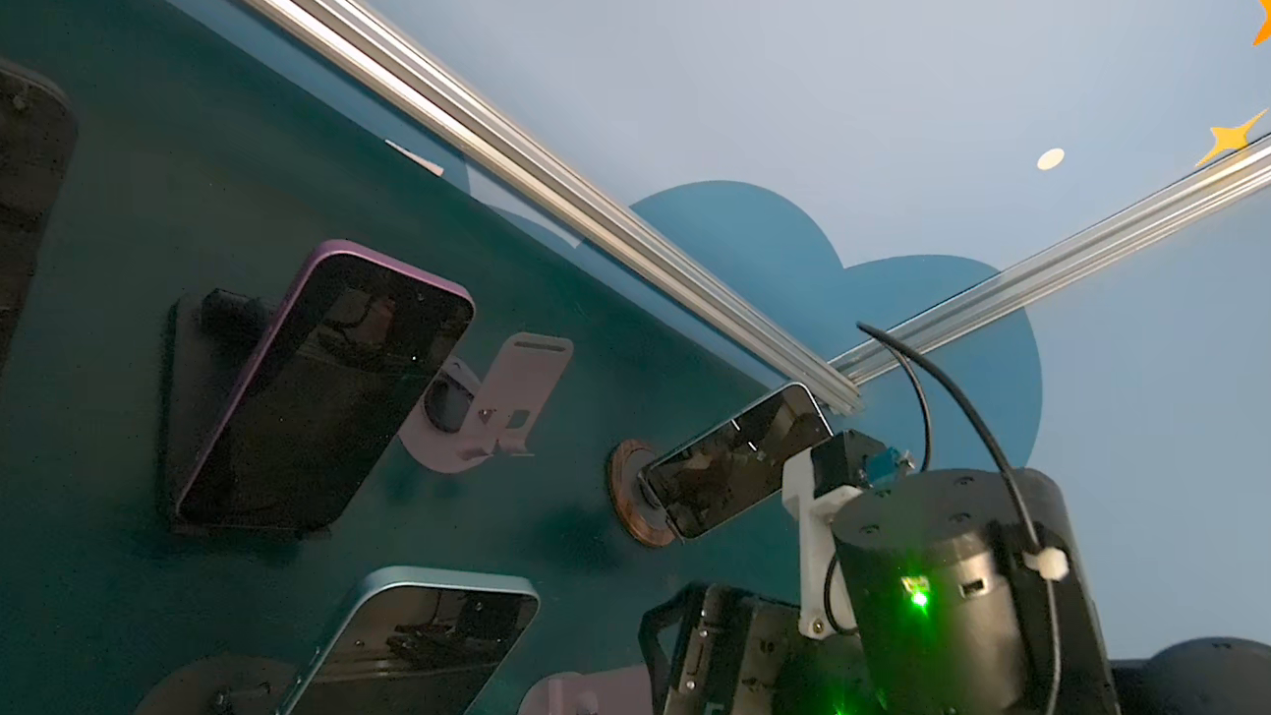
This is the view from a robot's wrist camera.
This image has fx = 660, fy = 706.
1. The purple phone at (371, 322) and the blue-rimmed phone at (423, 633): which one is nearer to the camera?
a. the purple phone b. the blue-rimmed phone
b
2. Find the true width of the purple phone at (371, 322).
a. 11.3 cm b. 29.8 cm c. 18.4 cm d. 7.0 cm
d
